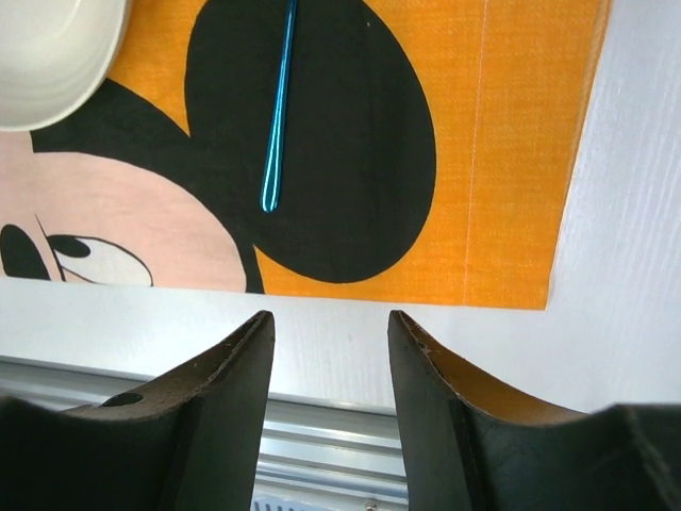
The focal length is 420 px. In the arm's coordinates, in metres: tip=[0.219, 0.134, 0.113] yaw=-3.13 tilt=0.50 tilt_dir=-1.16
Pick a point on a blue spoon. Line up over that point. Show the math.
Blue spoon: at (275, 146)
Spot straight below the gripper: (368, 225)
Offset right in the picture ≈ -0.053 m
Offset up in the picture ≈ 0.043 m
Picture right, in the arm's axes = (cos(yaw), sin(yaw)) = (cos(-3.13), sin(-3.13)) = (-1.000, -0.012)
Picture up, in the arm's axes = (-sin(yaw), cos(yaw)) = (0.012, -1.000)
Move = offset right · picture right + offset up · picture up = -0.053 · (-1.000, -0.012) + 0.043 · (0.012, -1.000) = (0.054, -0.042) m
Target = tip + move = (0.219, 0.134) + (0.054, -0.042) = (0.273, 0.092) m
Length of the move = √(0.054² + (-0.042)²) = 0.068 m
Already lined up (within 0.02 m)? 0.068 ≥ 0.02, so no
